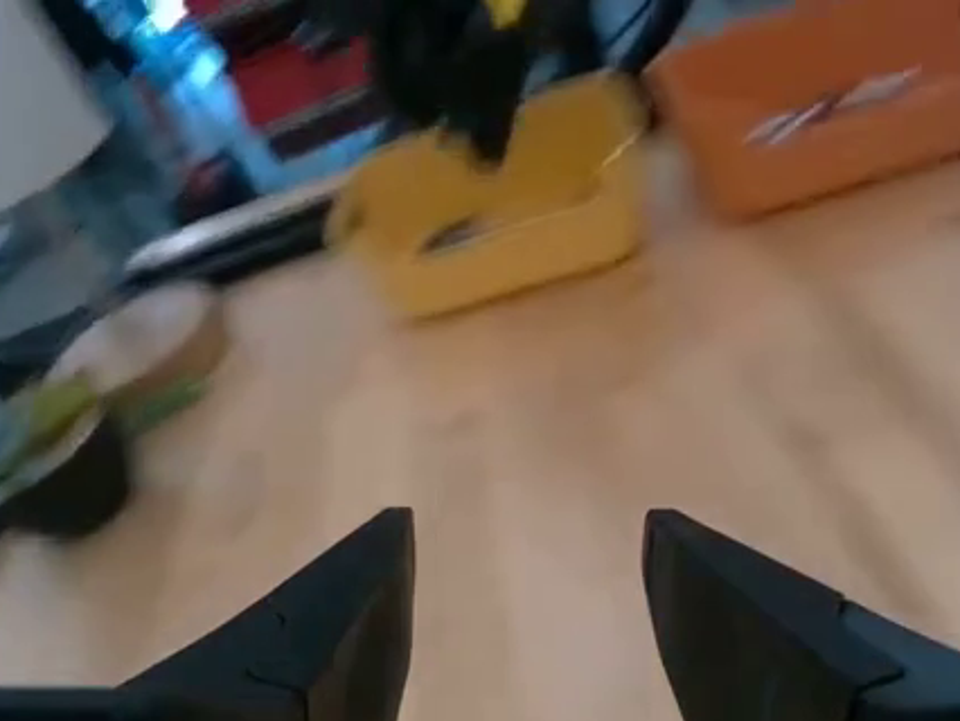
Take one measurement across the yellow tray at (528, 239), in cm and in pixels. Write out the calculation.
Physical size ≈ 18.6 cm
Edge pixels: (351, 256), (638, 155)
Size in pixels = √((638 - 351)² + (256 - 155)²) = 304 px
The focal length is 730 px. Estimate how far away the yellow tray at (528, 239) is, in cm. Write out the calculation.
Distance from the camera = focal length × physical size / size in pixels = 730 × 18.6 / 304 = 44.7 cm
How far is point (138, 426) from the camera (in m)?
0.529
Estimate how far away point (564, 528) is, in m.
0.336
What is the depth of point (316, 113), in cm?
231.4
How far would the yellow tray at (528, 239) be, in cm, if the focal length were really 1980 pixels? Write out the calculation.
Distance from the camera = focal length × physical size / size in pixels = 1980 × 18.6 / 304 = 121.1 cm
